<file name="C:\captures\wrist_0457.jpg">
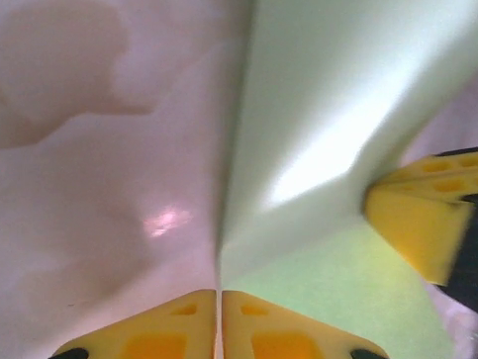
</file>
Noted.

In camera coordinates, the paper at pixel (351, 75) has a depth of 0.136 meters.
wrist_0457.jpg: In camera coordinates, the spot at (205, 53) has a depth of 0.096 meters.
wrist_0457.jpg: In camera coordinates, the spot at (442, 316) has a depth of 0.264 meters.
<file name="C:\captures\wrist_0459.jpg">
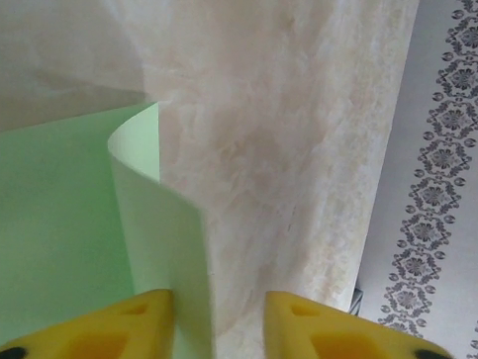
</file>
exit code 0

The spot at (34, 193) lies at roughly 0.116 meters from the camera.
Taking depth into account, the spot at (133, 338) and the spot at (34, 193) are 0.069 meters apart.
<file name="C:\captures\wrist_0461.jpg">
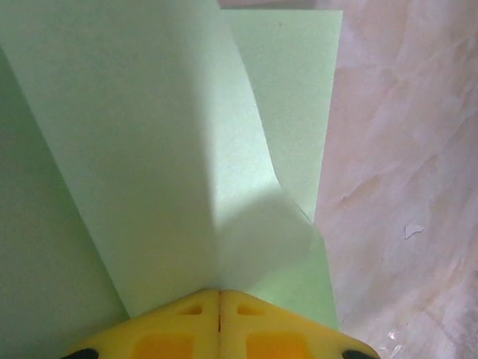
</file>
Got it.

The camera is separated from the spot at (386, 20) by 0.102 meters.
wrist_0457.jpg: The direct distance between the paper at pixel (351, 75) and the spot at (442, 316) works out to 0.203 meters.
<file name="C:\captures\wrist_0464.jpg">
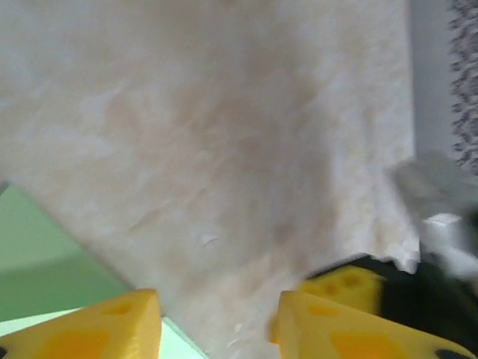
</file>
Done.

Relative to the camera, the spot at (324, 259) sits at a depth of 0.362 meters.
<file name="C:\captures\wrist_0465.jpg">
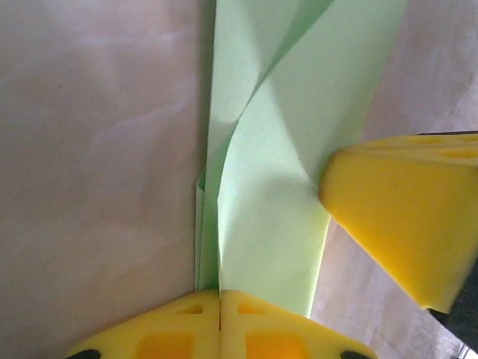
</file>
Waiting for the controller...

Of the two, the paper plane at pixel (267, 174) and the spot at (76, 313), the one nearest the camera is the spot at (76, 313).
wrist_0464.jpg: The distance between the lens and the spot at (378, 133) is 0.456 meters.
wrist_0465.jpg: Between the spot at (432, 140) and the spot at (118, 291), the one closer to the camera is the spot at (118, 291).
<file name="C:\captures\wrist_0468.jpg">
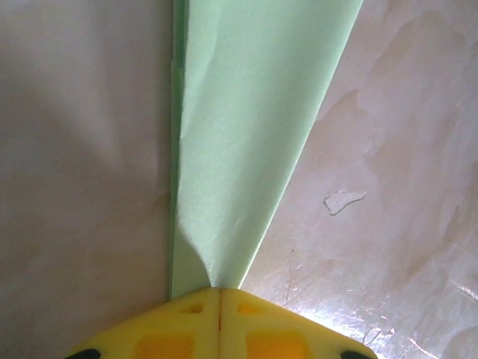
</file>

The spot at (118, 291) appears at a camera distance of 0.078 meters.
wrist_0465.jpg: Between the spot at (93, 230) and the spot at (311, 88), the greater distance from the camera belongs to the spot at (311, 88).
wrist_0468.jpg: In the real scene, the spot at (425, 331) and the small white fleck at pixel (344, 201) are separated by 0.114 meters, point to point.
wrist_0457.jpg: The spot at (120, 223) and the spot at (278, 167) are 0.054 meters apart.
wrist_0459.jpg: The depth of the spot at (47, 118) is 0.114 meters.
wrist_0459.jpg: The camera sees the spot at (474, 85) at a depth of 0.568 meters.
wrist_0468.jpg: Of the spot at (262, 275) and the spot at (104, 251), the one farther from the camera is the spot at (262, 275).
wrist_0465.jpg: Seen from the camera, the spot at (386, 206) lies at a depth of 0.093 meters.
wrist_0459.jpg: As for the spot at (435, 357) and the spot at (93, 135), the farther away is the spot at (93, 135).
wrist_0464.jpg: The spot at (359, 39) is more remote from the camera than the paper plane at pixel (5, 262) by 0.256 meters.
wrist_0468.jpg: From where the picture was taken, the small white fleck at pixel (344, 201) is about 0.111 meters away.
